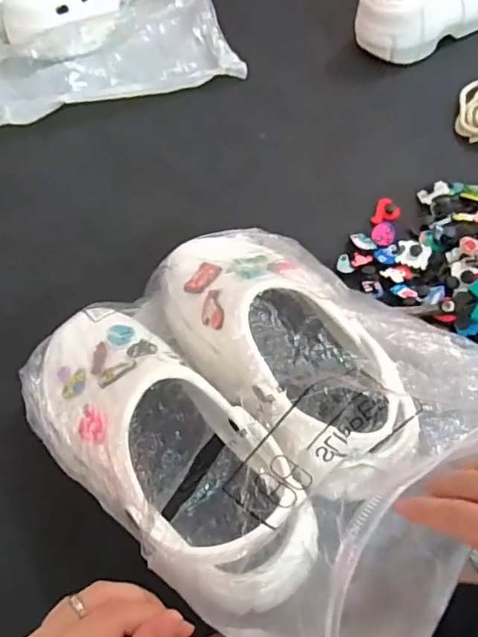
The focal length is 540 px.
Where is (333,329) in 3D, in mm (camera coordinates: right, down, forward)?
(61, 9, 343)

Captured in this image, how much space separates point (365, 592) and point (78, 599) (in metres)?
0.18

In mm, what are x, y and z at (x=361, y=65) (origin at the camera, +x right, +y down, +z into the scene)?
(159, -313, 735)

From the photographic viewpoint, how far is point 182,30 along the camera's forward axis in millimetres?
724

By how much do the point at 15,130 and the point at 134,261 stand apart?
0.26m

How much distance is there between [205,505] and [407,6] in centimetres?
64.8

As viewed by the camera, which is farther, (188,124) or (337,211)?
(188,124)

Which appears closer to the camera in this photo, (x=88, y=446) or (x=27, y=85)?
(x=88, y=446)

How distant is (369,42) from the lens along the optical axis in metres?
0.72

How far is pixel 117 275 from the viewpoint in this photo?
54.8cm

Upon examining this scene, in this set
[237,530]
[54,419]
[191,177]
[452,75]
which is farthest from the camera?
[452,75]

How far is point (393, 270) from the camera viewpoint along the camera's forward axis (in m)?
0.50

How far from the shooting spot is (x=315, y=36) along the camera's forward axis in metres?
0.76

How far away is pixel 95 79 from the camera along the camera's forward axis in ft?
2.29

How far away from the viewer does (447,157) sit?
1.985ft

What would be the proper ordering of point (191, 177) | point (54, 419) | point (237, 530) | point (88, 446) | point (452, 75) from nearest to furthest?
point (237, 530)
point (88, 446)
point (54, 419)
point (191, 177)
point (452, 75)

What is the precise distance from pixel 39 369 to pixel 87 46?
458 mm

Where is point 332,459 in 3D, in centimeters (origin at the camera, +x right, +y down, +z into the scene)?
(5.2, 8.0, 28.9)

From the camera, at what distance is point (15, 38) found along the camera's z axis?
776mm

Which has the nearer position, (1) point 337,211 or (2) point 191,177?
(1) point 337,211

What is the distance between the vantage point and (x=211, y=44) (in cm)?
72.7

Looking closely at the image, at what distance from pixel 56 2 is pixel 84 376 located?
0.58m

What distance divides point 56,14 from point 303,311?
60.6 cm
